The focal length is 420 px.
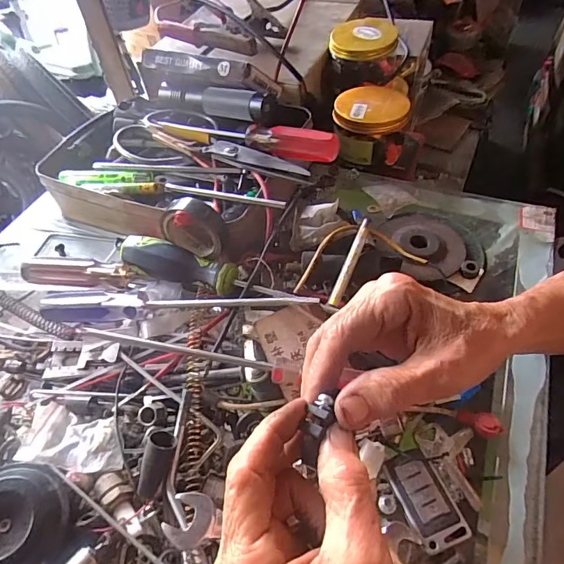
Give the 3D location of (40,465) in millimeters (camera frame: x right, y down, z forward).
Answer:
(-155, 118, 271)

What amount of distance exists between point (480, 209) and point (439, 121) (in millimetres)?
354

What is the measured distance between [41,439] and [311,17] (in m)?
0.603

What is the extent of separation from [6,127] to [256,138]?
200.1cm

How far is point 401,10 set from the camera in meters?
0.798

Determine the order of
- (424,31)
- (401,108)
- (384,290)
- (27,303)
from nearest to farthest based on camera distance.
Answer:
1. (384,290)
2. (27,303)
3. (401,108)
4. (424,31)

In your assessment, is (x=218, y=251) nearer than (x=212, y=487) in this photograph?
No

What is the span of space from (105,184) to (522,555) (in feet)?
1.451

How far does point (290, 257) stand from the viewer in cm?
38.9

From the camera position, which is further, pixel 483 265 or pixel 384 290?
pixel 483 265

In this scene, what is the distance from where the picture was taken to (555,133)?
5.786 ft

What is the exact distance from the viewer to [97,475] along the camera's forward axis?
28.1 cm

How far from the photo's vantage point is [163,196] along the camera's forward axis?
0.413 m

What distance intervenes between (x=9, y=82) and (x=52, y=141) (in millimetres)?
285

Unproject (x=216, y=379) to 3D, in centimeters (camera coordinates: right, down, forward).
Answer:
(-5.0, 7.5, 32.3)

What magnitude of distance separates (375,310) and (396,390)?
4.2 centimetres

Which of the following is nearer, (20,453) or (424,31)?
(20,453)

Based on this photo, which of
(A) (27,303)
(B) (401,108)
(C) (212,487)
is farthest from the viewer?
(B) (401,108)

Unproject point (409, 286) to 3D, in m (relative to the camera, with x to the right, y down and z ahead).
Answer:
(0.068, 0.002, 0.225)

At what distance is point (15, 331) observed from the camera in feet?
1.218

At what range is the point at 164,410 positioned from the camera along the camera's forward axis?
0.310 metres

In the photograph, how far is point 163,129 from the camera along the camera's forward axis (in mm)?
445

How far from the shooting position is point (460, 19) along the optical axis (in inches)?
34.17
